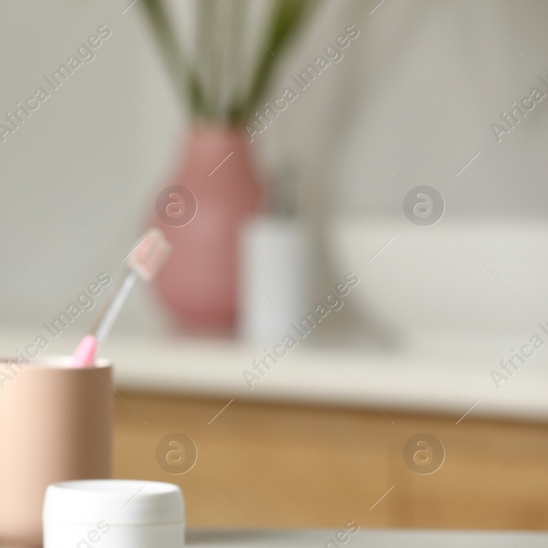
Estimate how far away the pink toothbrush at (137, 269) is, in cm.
156.5
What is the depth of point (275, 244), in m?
2.771
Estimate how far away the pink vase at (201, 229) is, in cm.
292.3
